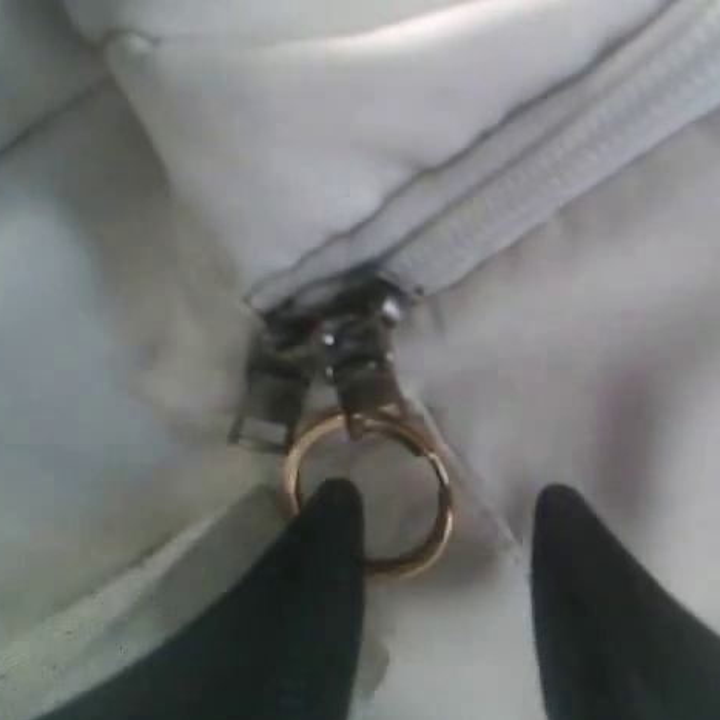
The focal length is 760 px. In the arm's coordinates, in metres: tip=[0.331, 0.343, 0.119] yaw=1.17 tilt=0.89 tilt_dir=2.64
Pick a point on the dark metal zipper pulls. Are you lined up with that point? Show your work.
Dark metal zipper pulls: at (318, 361)
Where the gripper would land, going straight down: (428, 565)
Gap right in the image ≈ -0.022 m
Gap up in the image ≈ 0.031 m
Image right, in the arm's axes = (cos(yaw), sin(yaw)) = (cos(1.17), sin(1.17)) = (0.390, 0.921)
Image up, in the arm's axes = (-sin(yaw), cos(yaw)) = (-0.921, 0.390)
Move = gap right × image right + gap up × image up = -0.022 × (0.390, 0.921) + 0.031 × (-0.921, 0.390) = (-0.037, -0.008) m
Target = tip + move = (0.331, 0.343) + (-0.037, -0.008) = (0.294, 0.335) m
Length of the move = √((-0.037)² + (-0.008)²) = 0.038 m
Lined up (within 0.02 m)? 0.038 ≥ 0.02, so no
